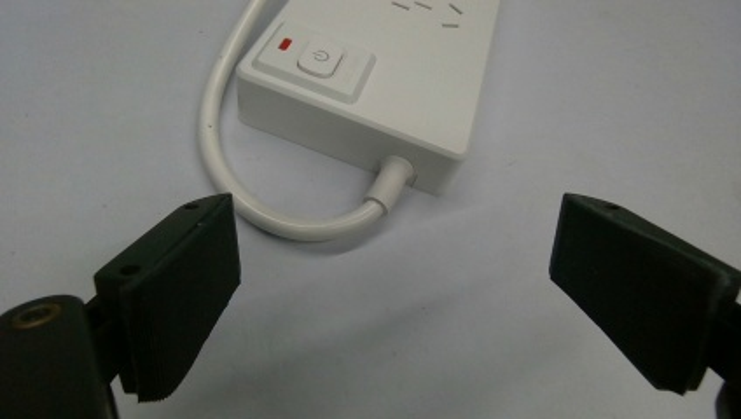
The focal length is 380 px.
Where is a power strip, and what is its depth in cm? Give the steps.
Position in the image: (360, 68)
Edge pixels: (250, 50), (477, 99)
Size in the image = √((477 - 250)² + (99 - 50)²) = 232 px
Actual size ≈ 8.6 cm
Depth = focal length · actual size / size in the image = 380 · 8.6 / 232 = 14.1 cm
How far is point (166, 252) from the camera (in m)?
0.070
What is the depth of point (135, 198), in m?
0.127
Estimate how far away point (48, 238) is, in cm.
11.5
